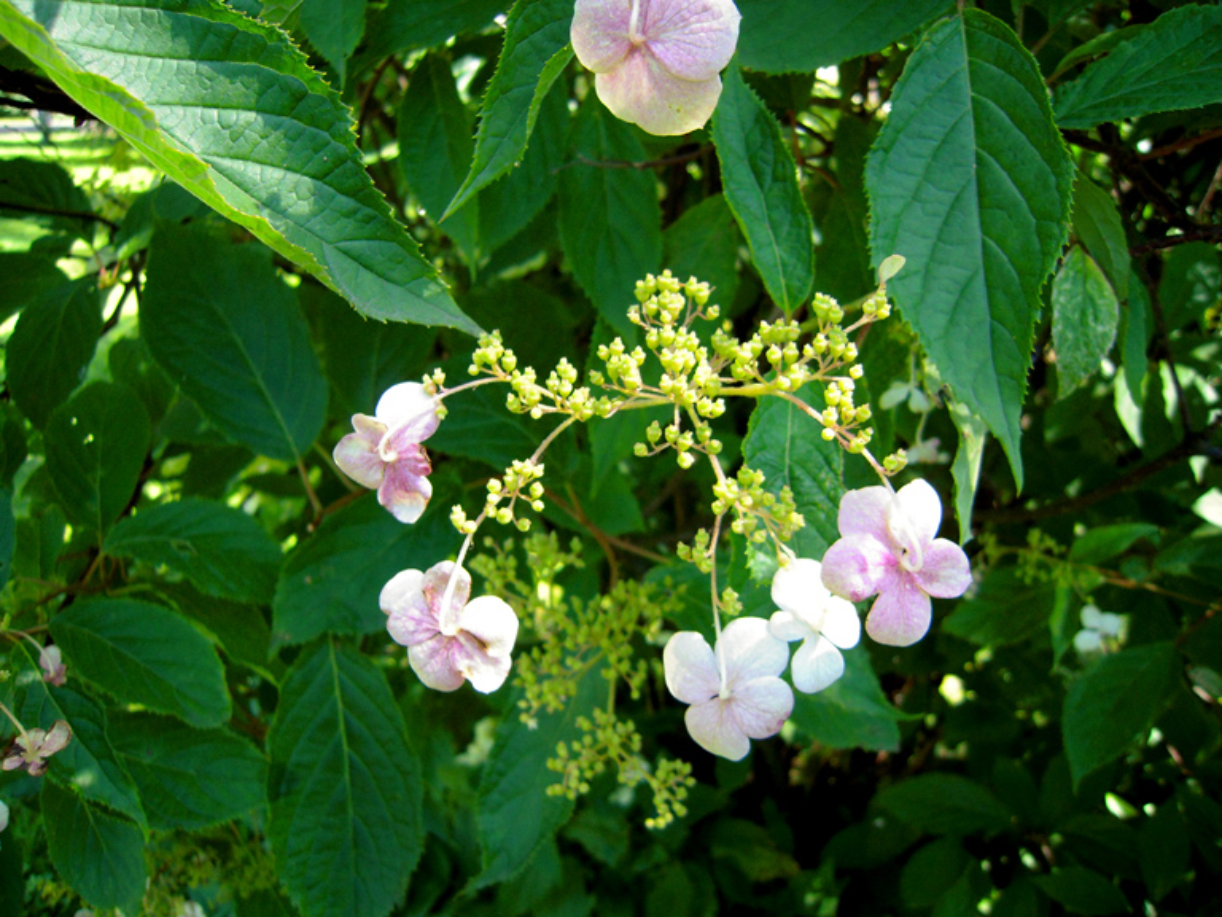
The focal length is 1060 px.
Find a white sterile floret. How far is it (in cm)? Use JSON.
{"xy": [812, 624], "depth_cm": 18.9}
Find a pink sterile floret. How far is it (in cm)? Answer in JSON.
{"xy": [895, 559], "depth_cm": 18.1}
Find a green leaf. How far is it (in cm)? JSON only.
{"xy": [971, 210], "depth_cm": 20.5}
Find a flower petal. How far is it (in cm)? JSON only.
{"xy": [656, 96], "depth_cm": 18.2}
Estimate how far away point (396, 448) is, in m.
0.199
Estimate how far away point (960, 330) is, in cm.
19.9
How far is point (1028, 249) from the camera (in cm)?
20.0
